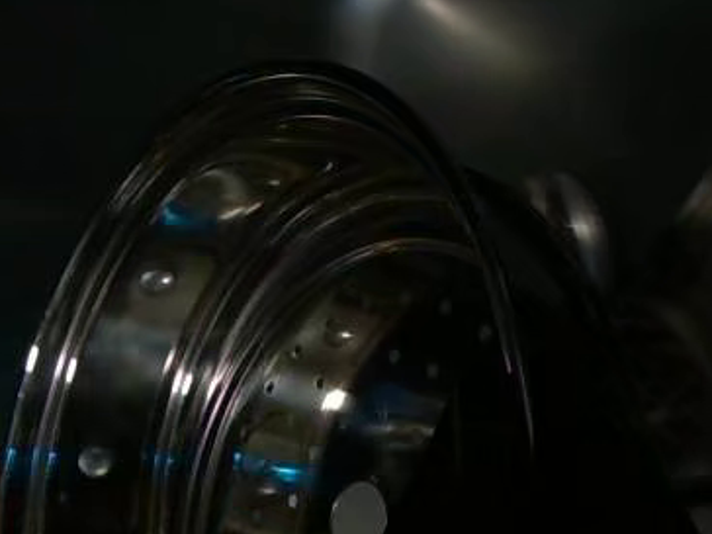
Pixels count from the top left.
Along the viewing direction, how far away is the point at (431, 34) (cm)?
Roughly 35.2 centimetres from the viewpoint.
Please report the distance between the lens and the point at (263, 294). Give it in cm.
Somewhere near 18.9 centimetres.
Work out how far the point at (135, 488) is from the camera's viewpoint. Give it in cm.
I'd estimate 19.6 centimetres.
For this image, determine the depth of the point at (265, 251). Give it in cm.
I'd estimate 18.5 centimetres.
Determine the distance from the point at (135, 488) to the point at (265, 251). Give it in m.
Around 0.067 metres, point to point.
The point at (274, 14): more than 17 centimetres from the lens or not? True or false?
True.
